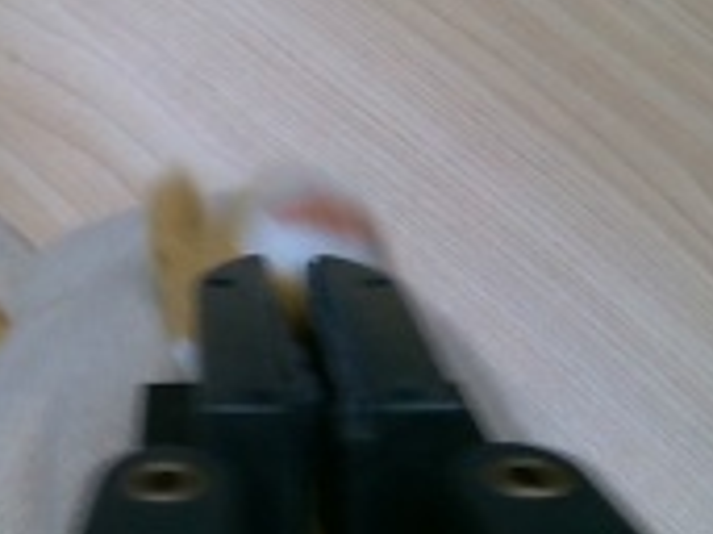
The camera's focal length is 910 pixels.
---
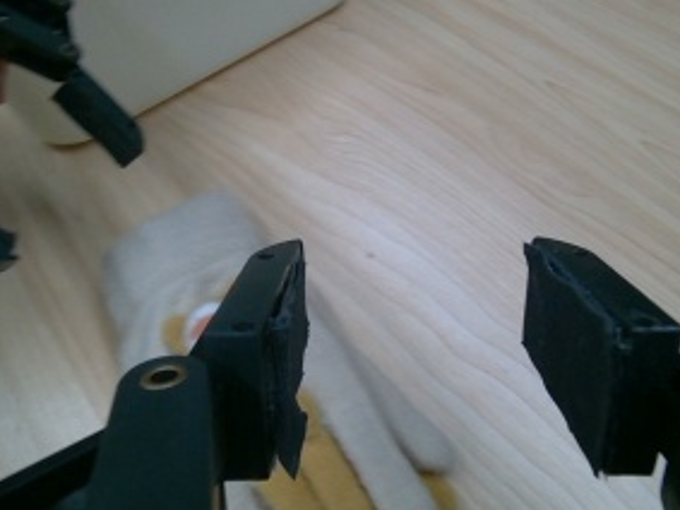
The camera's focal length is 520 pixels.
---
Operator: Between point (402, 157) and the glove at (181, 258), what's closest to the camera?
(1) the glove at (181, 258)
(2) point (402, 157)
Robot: 1
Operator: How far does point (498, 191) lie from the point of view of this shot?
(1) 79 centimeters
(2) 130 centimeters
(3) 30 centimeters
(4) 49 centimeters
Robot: 3
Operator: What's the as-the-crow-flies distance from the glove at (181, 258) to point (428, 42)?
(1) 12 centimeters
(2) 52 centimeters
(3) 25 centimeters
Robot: 3
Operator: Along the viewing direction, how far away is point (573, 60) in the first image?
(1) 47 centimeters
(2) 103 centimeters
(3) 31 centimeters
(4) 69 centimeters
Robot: 3
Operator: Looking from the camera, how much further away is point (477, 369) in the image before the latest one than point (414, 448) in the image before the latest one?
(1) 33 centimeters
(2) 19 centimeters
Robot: 2
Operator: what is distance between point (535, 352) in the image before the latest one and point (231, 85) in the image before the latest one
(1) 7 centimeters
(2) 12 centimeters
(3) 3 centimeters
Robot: 2
